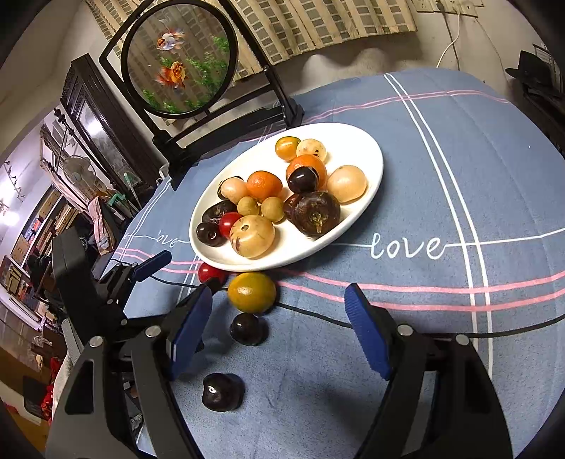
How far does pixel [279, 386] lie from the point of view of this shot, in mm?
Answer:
137
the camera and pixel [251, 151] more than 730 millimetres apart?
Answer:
no
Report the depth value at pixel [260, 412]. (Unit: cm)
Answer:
13
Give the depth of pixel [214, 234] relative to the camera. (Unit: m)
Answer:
0.25
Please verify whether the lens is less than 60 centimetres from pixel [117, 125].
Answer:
no
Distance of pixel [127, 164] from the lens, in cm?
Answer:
132
